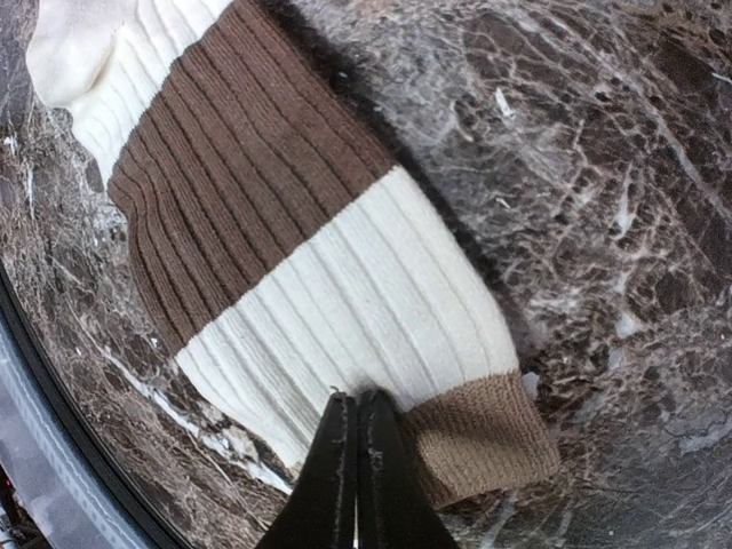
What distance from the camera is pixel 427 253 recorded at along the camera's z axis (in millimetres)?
77

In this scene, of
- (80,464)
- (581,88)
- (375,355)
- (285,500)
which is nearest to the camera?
(581,88)

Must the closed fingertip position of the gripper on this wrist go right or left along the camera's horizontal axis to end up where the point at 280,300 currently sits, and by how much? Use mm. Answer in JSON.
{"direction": "left", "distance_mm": 18}

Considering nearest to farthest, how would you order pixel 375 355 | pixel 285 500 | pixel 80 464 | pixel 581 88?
pixel 581 88 < pixel 375 355 < pixel 285 500 < pixel 80 464

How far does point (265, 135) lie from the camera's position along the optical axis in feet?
0.287

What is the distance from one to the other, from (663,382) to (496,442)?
0.039 m

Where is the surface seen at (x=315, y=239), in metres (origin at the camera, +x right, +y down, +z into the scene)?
(-0.009, -0.008, 0.086)

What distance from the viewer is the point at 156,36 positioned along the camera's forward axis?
0.095m

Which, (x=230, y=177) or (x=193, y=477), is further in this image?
(x=193, y=477)

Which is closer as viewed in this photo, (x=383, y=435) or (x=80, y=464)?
(x=383, y=435)

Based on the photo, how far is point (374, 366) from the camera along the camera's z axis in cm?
8.5

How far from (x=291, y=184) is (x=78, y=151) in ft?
0.355

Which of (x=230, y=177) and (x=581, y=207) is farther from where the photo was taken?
(x=230, y=177)

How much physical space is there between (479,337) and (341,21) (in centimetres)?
7.5

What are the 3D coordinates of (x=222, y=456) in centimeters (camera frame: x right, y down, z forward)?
(-4.6, 6.3, 12.1)

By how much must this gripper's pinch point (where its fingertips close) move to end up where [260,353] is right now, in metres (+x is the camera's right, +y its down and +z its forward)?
(-0.025, -0.010, 0.015)

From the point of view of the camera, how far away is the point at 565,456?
74 mm

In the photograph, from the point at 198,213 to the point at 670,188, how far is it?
109 millimetres

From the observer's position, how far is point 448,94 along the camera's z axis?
0.070 m

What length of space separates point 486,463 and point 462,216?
0.055 m

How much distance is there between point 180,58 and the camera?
0.093 meters

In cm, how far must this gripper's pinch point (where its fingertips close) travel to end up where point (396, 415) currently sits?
0.9

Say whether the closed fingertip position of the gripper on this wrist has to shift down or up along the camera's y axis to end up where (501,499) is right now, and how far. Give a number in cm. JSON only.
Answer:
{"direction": "down", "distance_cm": 2.6}

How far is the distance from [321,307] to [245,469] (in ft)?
0.233

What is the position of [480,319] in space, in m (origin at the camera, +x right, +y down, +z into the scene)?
(0.025, 0.009, 0.076)

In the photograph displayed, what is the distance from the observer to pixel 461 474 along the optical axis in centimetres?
8.0

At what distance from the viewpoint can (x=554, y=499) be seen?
0.077 m
